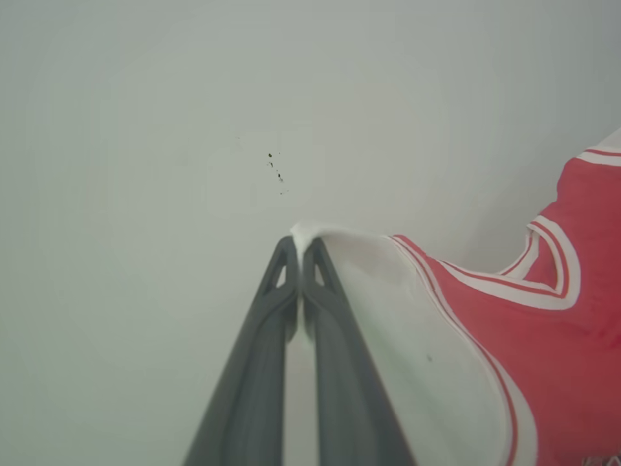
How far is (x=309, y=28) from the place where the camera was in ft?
1.347

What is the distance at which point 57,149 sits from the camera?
374 mm

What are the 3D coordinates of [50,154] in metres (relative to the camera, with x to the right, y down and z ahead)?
(-0.317, -0.096, 0.373)

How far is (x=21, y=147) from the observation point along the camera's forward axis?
0.365 metres

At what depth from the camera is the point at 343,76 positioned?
45.4cm

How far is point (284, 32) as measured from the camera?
1.330 feet

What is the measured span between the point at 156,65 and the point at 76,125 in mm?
122

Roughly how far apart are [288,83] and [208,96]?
0.106 m

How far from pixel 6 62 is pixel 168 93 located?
185 millimetres

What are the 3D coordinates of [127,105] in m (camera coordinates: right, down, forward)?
(-0.226, -0.158, 0.381)

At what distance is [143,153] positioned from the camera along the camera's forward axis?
1.291 ft

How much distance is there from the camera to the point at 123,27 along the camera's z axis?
36.6 cm

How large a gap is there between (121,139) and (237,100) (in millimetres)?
153

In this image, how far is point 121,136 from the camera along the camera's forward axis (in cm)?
38.6
